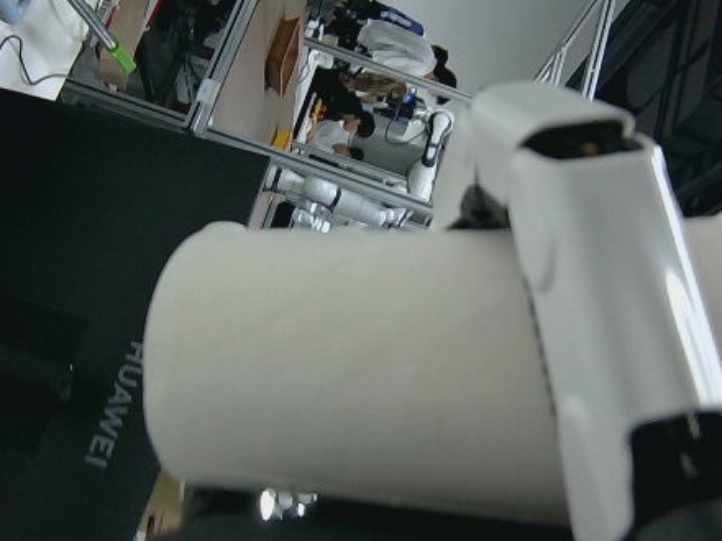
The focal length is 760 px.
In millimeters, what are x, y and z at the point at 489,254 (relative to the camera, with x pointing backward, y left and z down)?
(-122, -21, -3)

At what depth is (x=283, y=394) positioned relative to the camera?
0.118 m

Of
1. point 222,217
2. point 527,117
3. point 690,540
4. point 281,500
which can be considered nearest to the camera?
point 690,540

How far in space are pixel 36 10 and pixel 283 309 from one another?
3.529ft

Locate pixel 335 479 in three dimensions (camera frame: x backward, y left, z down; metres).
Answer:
(-0.119, 0.004, 0.033)

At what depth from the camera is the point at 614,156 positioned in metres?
0.102

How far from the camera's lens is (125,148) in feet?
2.374

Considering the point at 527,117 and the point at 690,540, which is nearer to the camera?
the point at 690,540

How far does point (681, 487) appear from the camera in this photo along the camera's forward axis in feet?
0.280

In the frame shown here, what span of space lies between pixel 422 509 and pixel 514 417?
0.022 metres

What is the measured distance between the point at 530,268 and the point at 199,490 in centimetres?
7.3

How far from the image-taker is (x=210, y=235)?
0.458 ft

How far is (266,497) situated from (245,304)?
0.122 ft

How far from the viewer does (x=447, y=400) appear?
112mm

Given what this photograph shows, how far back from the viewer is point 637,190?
0.326 ft

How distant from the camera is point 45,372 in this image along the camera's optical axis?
1.898 ft

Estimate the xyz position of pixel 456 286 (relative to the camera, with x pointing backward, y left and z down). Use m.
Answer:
(-0.119, -0.015, 0.002)

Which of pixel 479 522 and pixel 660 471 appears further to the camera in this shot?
pixel 479 522

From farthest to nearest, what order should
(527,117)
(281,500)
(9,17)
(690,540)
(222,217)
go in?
(9,17) → (222,217) → (281,500) → (527,117) → (690,540)

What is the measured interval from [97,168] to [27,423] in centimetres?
24.0

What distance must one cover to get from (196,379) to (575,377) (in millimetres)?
60

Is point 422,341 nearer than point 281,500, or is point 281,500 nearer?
point 422,341

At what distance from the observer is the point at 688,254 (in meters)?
0.098
